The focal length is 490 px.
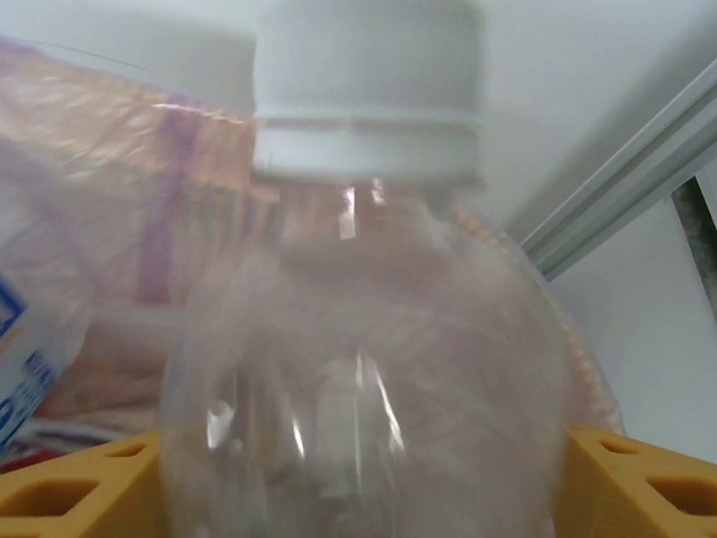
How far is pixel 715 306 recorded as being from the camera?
320mm

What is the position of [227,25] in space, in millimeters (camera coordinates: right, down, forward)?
(-81, -152, 303)

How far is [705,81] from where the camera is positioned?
29.0 cm

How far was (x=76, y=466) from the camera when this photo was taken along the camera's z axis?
0.246ft

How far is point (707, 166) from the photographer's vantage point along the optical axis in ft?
1.074

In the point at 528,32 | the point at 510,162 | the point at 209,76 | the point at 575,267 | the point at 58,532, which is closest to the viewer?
the point at 58,532

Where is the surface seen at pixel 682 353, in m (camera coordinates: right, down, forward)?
(0.236, 0.061, 0.345)

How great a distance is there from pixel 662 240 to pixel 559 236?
76mm

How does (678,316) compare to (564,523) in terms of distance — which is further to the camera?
(678,316)

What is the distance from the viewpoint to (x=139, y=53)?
1.058 ft

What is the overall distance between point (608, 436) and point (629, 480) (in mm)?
16

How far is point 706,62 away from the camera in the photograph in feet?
0.995

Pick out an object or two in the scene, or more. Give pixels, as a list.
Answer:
- white cap (367,85)
- clear bottle (361,349)

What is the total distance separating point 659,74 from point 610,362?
0.758ft

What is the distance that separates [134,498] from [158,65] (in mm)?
327

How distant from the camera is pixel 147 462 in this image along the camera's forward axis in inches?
3.01

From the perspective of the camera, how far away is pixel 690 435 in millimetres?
329

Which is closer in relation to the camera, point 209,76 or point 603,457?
point 603,457
